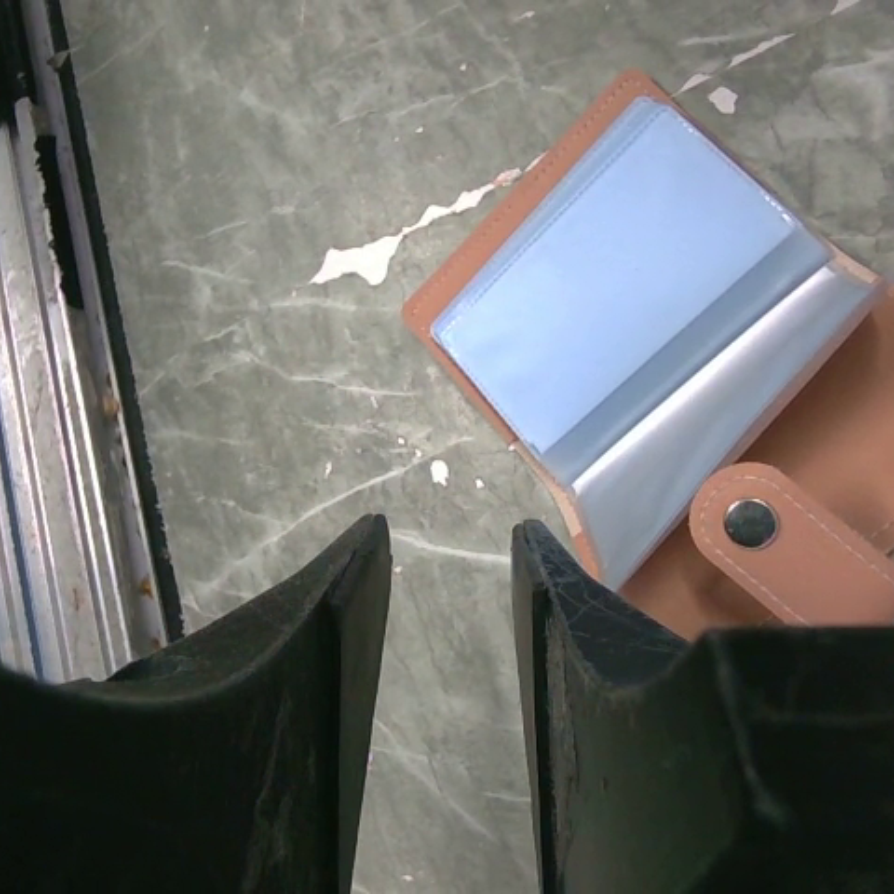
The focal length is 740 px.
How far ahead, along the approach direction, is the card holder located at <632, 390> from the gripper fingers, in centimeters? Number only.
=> 6.1
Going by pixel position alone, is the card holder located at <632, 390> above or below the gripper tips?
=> above
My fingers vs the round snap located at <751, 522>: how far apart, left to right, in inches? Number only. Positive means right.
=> 2.1
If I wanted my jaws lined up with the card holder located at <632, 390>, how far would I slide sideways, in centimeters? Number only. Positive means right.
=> 4.7
